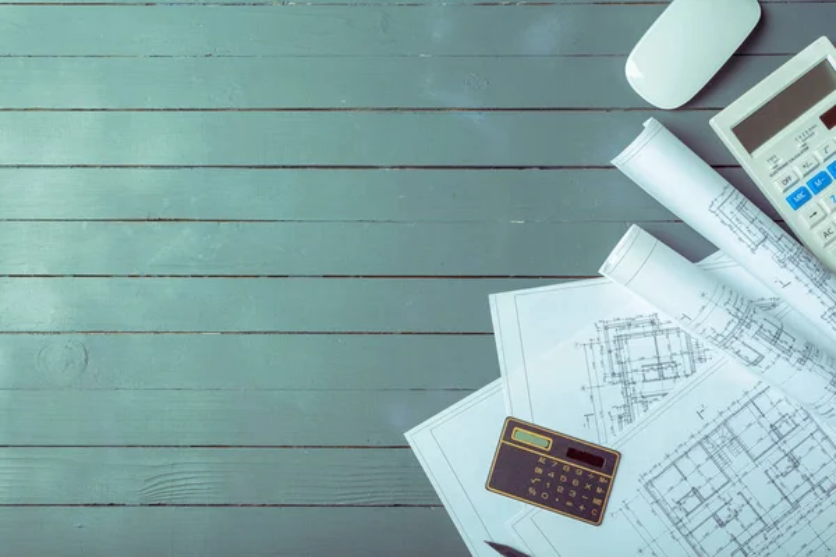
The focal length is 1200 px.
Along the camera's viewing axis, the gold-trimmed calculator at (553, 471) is 852 millimeters out.
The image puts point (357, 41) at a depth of 878 millimeters.
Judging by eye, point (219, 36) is 880 millimeters from the camera.
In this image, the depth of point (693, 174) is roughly 839 millimeters.
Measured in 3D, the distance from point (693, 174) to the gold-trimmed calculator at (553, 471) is 232 millimeters.
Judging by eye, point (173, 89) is 879 millimeters from the camera.
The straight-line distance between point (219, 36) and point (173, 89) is 52 millimeters.
